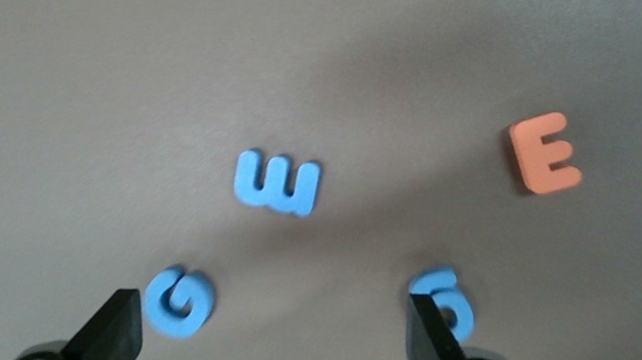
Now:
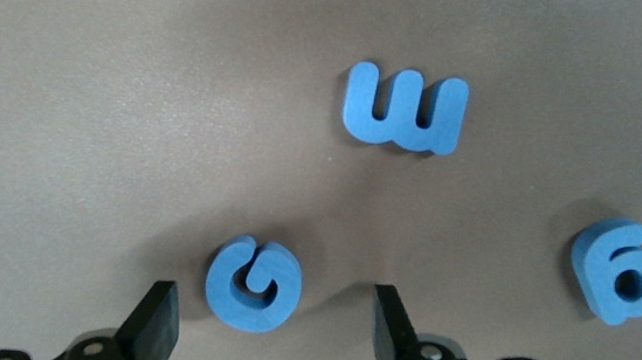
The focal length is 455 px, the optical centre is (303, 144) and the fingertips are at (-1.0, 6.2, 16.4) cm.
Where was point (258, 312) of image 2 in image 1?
[178, 322]
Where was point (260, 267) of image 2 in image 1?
[180, 290]
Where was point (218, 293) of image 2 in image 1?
[151, 307]
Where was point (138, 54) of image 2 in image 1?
[107, 140]
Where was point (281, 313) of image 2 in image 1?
[195, 323]
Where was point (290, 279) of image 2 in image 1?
[202, 299]
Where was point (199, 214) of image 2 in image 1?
[145, 249]
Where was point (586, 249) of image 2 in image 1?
[411, 288]
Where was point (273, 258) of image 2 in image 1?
[189, 284]
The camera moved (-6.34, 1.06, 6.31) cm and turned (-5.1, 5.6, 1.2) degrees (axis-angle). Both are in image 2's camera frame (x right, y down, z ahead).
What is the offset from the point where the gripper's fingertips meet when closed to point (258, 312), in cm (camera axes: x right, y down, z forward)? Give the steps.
Match in image 1: (178, 322)
Lens distortion: small
With the camera's turn undone = (178, 322) rotated by (5.1, -5.6, -1.2) degrees = (137, 285)
Disparity in x = 137 − 258 = -121 px
Pixels from centre = 137 − 303 = -166 px
Depth = (focal length × move right − pixels from centre × move ahead) / disparity = (455 × (-6.34) − (-166) × 6.31) / (-121) = (-2884.7 − (-1047.46)) / (-121) = -1837.24 / (-121) = 15.2 cm
Right of the camera = (x − centre x) × depth / focal length = (258 − 303) × 15.2 / 455 = -1.5 cm
Down from the camera = (y − centre y) × depth / focal length = (312 − 144) × 15.2 / 455 = 5.6 cm
From the fingertips = (right, down, depth) − fingertips = (-1.5, 5.6, 15.2) − (-1.0, 6.2, 16.4) = (-0.5, -0.6, -1.2) cm
Between the fingers? yes
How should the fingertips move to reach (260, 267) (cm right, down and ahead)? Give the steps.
Match in image 1: (180, 290)
Lens distortion: small
With the camera's turn undone = (180, 290) rotated by (5.1, -5.6, -1.2) degrees = (137, 253)
Disparity in x = 137 − 260 = -123 px
Pixels from centre = 137 − 303 = -166 px
Depth = (focal length × move right − pixels from centre × move ahead) / disparity = (455 × (-6.34) − (-166) × 6.31) / (-123) = (-2884.7 − (-1047.46)) / (-123) = -1837.24 / (-123) = 14.9 cm
Right of the camera = (x − centre x) × depth / focal length = (260 − 303) × 14.9 / 455 = -1.4 cm
Down from the camera = (y − centre y) × depth / focal length = (267 − 144) × 14.9 / 455 = 4.0 cm
From the fingertips = (right, down, depth) − fingertips = (-1.4, 4.0, 14.9) − (-1.0, 6.2, 16.4) = (-0.4, -2.2, -1.5) cm
Between the fingers? no
